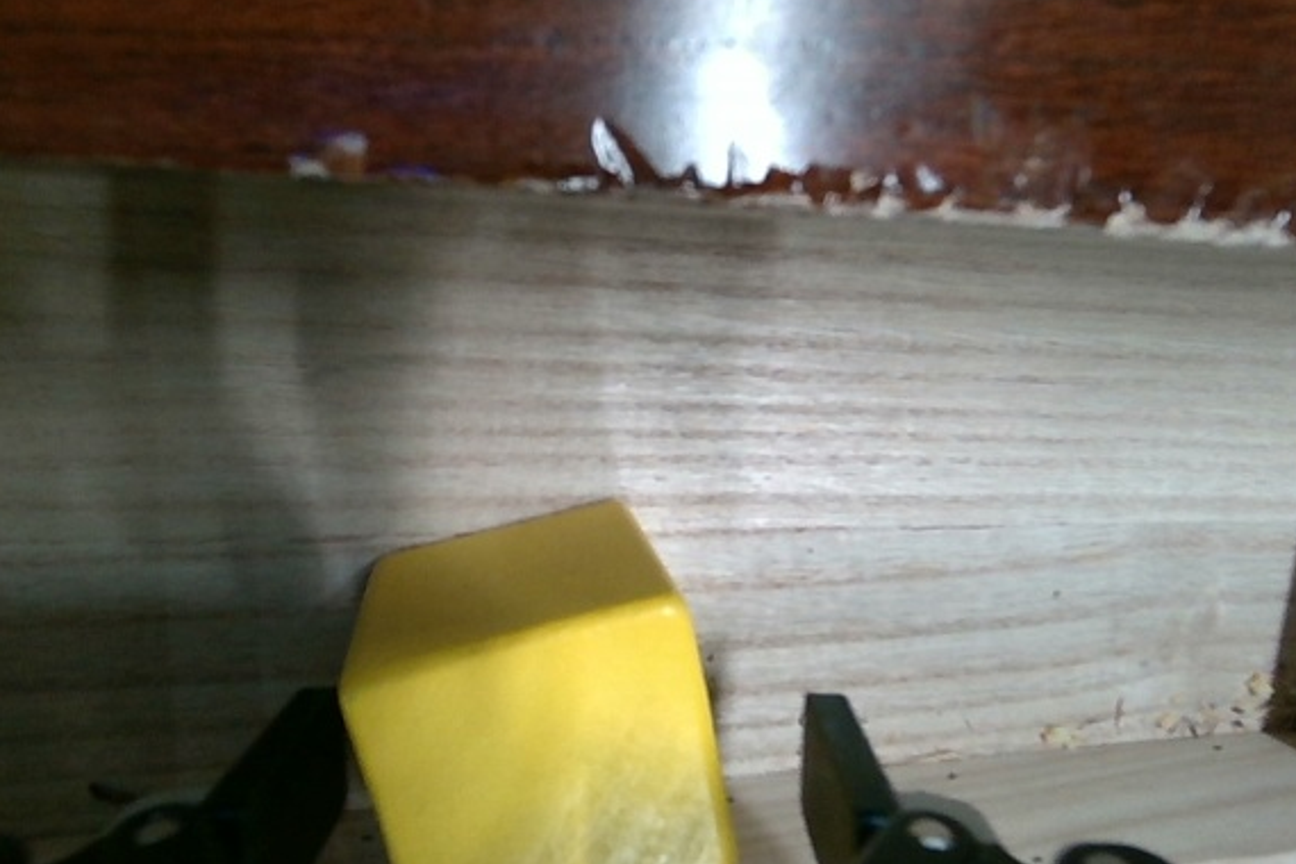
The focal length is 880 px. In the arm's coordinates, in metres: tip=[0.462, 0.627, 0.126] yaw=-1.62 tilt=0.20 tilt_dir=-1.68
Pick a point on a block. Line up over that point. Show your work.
Block: at (533, 728)
Where the gripper would land: (582, 723)
Offset right in the picture ~ -0.012 m
Offset up in the picture ~ 0.018 m
Picture right, in the arm's axes = (cos(yaw), sin(yaw)) = (cos(-1.62), sin(-1.62)) = (-0.049, -0.999)
Picture up, in the arm's axes = (-sin(yaw), cos(yaw)) = (0.999, -0.049)
Move = offset right * picture right + offset up * picture up = -0.012 * (-0.049, -0.999) + 0.018 * (0.999, -0.049) = (0.019, 0.011) m
New position = tip + move = (0.462, 0.627) + (0.019, 0.011) = (0.481, 0.638) m
Distance to move = sqrt(0.019**2 + 0.011**2) = 0.022 m
Already lined up (within 0.02 m)? 0.022 >= 0.02, so no
